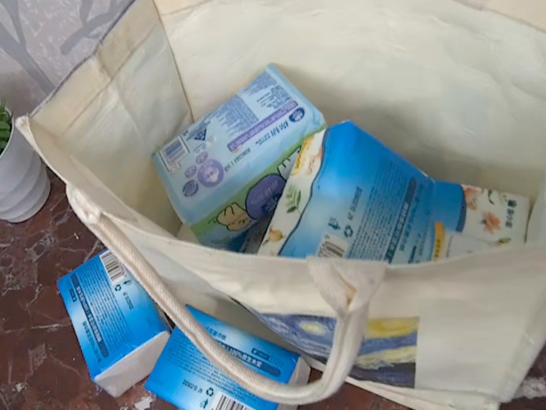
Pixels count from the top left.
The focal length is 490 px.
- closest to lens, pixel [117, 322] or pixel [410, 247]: pixel [410, 247]
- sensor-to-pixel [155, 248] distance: 11.3 inches
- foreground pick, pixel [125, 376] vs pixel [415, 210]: pixel [415, 210]
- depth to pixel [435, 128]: 17.3 inches
